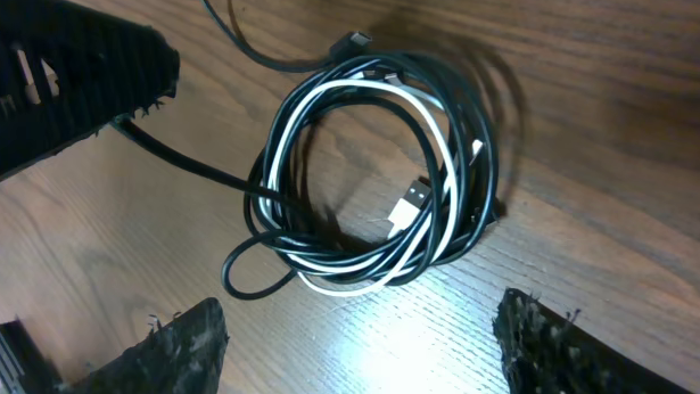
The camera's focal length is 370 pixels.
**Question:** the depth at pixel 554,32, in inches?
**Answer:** 6.4 inches

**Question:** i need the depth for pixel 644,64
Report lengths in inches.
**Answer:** 5.8 inches

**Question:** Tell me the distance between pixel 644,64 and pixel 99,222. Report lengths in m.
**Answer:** 0.447 metres

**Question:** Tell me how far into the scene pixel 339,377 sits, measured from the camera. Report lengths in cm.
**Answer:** 22.4 centimetres

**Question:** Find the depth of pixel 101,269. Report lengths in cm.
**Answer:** 37.5 centimetres

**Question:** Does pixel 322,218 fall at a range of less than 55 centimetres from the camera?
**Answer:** yep

